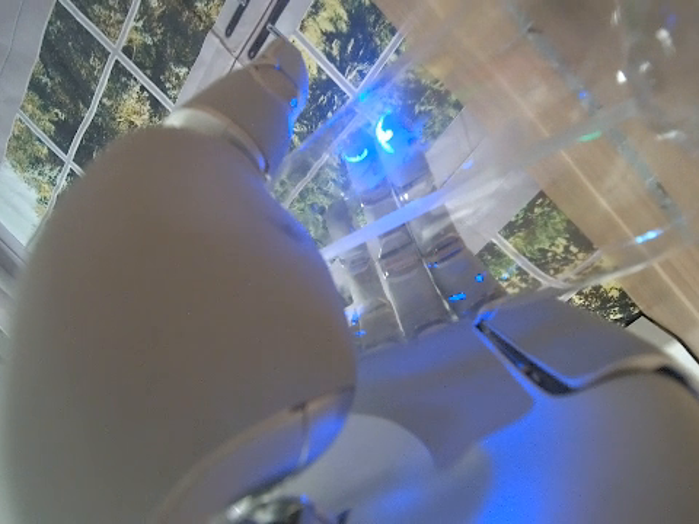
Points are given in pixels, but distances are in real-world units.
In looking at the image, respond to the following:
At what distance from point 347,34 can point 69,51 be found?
0.458m

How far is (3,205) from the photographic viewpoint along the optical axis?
2.193 feet

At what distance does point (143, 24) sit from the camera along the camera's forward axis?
0.516 meters

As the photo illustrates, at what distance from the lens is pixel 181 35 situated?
0.504m

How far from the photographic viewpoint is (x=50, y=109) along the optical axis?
595 mm

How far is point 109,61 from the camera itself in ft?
1.788

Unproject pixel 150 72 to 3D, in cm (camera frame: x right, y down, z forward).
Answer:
(-30.2, -26.7, 53.0)

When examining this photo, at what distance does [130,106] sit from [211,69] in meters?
0.160

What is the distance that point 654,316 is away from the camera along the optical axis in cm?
39.1

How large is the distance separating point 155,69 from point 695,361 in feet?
2.709

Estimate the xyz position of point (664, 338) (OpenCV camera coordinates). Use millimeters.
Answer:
(405, 90, 388)

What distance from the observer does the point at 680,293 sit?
0.262 m

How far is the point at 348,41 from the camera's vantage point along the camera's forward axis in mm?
444

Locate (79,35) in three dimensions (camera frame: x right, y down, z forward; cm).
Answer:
(-41.9, -32.5, 55.0)

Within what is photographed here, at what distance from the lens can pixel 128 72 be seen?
54.0cm
